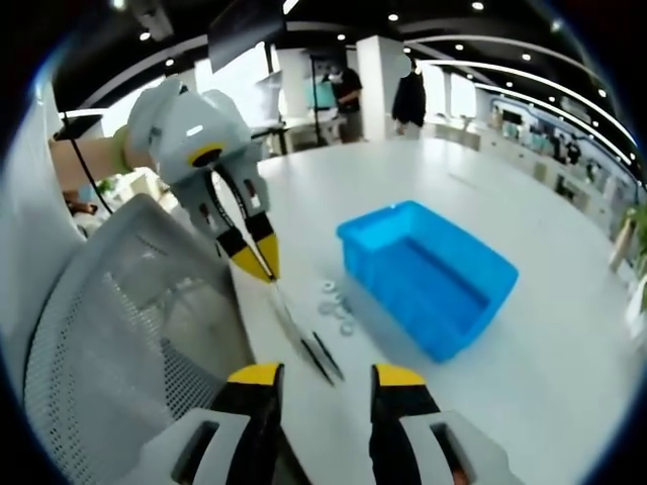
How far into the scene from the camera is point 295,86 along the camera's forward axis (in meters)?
3.017

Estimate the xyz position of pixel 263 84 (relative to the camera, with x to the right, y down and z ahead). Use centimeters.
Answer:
(-27.3, -76.2, 67.7)

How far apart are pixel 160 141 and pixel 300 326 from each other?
0.194 metres

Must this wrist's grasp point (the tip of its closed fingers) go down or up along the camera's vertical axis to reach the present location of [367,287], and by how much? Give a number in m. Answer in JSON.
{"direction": "up", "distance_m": 0.032}

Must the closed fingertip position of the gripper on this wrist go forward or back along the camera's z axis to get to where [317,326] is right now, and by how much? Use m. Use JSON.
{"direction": "forward", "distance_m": 0.072}

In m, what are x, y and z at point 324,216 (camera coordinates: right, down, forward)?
(-0.003, -0.069, 0.348)

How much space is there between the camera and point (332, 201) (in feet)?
1.278

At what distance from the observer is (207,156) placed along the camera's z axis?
118 mm

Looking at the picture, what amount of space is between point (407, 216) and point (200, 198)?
0.792 feet

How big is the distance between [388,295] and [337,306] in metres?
0.055

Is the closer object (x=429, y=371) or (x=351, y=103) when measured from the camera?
(x=429, y=371)

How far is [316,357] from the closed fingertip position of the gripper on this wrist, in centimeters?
5.5

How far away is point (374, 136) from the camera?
11.289ft

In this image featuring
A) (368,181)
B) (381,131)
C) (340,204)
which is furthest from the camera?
(381,131)

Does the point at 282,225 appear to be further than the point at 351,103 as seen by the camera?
No

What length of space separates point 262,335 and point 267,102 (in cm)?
91.5

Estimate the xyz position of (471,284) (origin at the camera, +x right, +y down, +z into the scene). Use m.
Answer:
(0.165, 0.029, 0.203)

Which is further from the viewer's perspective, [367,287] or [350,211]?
[350,211]

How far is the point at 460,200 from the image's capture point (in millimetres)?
374

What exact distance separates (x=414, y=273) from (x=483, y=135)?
104.72 inches

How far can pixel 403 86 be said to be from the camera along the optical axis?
1264 mm

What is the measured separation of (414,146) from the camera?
30.40 inches

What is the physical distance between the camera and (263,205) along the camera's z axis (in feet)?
0.596

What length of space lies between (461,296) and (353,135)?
101.43 inches

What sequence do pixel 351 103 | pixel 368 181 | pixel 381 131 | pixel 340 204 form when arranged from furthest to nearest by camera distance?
pixel 381 131 → pixel 351 103 → pixel 368 181 → pixel 340 204

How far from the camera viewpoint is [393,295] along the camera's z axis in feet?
0.587

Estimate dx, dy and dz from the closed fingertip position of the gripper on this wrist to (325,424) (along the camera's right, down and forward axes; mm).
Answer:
(-5, 64, 2)
